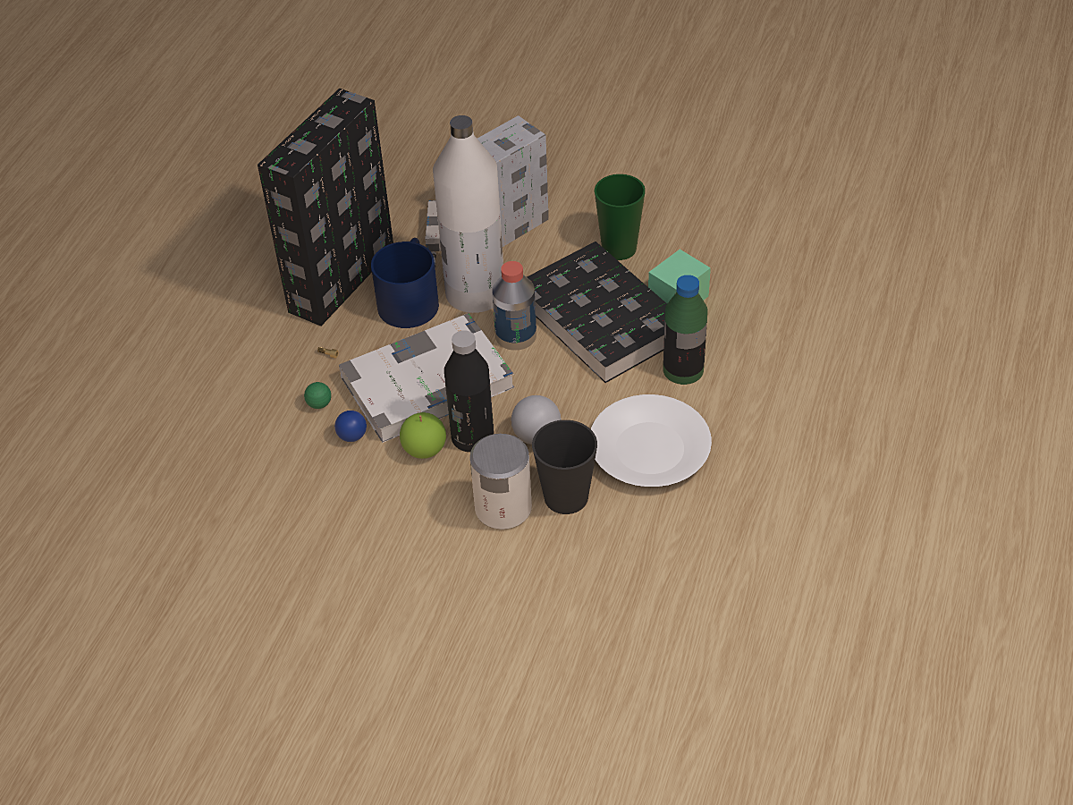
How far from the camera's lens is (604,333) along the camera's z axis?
7.235ft

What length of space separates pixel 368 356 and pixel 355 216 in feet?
0.69

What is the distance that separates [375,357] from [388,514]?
261mm

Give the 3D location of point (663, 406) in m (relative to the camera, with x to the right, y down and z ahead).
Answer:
(0.172, 0.005, 2.132)

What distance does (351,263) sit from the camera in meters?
2.29

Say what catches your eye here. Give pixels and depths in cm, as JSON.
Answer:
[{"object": "book", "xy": [415, 376], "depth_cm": 216.7}, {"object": "can", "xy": [501, 480], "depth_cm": 194.2}]

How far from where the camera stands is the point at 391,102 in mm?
2632

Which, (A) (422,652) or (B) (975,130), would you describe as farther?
(B) (975,130)

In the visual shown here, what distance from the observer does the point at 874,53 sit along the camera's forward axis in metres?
2.68

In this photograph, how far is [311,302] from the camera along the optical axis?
2250 mm

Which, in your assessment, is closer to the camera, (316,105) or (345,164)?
(345,164)

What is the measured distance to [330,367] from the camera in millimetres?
2223

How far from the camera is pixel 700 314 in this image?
2.09 meters

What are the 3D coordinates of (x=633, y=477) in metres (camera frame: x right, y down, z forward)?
(0.127, 0.098, 2.054)

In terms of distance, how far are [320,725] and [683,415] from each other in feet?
2.11

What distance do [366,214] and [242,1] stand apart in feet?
2.58

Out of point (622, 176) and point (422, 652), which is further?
point (622, 176)

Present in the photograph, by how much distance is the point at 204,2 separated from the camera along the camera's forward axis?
2850 millimetres
